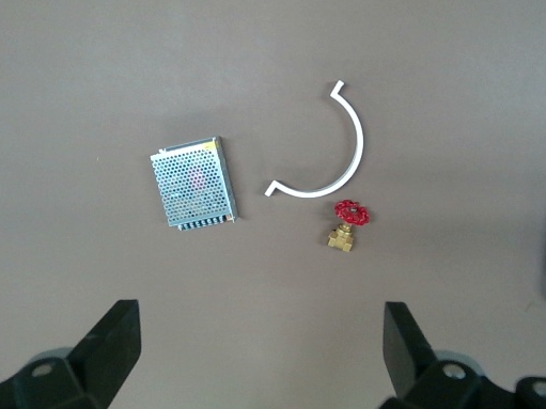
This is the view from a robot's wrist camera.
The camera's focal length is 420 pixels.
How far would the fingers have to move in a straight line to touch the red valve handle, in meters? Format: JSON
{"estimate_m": 0.447}
